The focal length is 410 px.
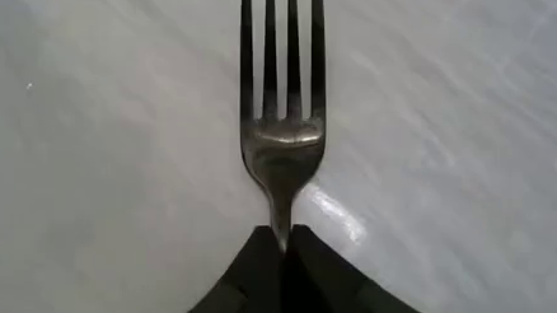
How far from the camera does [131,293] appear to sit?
0.105 metres

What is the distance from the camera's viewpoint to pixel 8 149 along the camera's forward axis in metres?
0.112

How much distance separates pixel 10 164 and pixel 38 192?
12mm

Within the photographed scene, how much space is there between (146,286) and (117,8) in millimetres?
84

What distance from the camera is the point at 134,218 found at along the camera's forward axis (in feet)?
0.361

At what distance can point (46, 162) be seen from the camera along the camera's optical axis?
0.367ft

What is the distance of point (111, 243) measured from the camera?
0.108 m

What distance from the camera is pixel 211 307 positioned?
63mm

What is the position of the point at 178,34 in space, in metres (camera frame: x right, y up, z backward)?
(-0.030, 0.036, -0.123)

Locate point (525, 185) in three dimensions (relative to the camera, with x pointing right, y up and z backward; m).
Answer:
(0.067, -0.008, -0.117)

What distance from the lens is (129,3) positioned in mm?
125

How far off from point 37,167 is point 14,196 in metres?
0.010

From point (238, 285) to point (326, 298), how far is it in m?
0.015

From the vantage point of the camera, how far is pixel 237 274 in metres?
0.075

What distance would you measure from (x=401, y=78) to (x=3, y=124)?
0.383 feet

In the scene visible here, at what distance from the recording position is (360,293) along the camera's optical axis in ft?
0.231

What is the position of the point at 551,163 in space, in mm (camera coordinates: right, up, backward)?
(74, -2, -119)

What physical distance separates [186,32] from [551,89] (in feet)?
0.349
